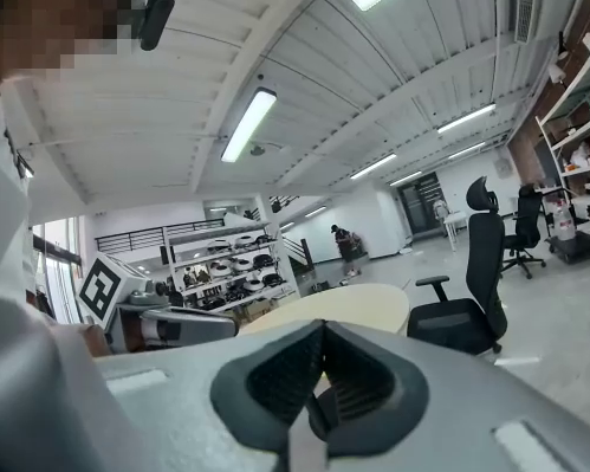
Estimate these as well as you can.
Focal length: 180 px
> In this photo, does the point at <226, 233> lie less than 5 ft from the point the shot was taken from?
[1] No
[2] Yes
1
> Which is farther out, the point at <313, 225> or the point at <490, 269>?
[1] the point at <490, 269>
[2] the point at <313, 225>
2
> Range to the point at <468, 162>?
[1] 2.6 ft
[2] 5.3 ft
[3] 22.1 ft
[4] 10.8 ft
4
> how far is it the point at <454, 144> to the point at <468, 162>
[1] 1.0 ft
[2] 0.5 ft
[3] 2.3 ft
3
